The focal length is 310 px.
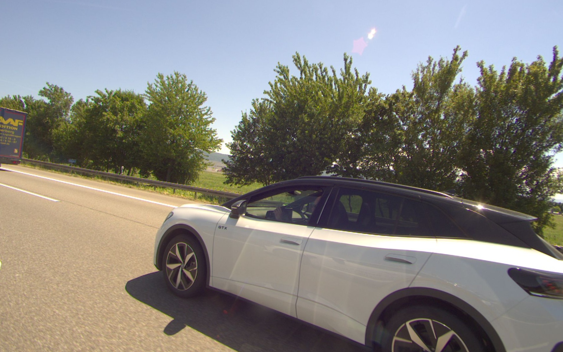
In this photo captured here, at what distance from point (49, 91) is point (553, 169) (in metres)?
51.6

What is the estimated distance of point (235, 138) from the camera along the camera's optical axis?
73.6 ft

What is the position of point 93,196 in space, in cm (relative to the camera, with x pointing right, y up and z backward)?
(-815, -84, -1352)

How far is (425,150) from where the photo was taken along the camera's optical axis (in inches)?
590

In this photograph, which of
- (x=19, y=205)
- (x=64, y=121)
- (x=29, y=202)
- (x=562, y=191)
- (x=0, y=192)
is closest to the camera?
(x=19, y=205)

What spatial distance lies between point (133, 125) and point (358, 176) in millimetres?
23130

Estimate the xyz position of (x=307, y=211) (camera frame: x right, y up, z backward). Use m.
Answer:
(0.26, -0.34, -3.03)

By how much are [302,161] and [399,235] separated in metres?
15.9

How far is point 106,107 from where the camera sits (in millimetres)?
32340

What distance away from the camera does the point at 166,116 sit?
30471mm

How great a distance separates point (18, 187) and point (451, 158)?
63.6ft

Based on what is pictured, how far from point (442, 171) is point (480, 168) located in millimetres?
2469

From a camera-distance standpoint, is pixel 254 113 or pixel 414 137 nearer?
pixel 414 137

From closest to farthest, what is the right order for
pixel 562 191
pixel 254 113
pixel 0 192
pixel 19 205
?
pixel 19 205
pixel 0 192
pixel 562 191
pixel 254 113

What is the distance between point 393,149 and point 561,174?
734cm

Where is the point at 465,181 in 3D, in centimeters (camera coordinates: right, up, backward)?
(923, -24, -1520)

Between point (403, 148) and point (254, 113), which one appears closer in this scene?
point (403, 148)

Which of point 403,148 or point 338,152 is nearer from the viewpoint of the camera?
point 403,148

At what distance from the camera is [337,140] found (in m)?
18.2

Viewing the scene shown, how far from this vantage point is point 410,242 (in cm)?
256

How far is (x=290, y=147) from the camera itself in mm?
18318

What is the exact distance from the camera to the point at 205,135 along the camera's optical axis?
88.0ft

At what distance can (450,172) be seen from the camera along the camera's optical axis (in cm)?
1462
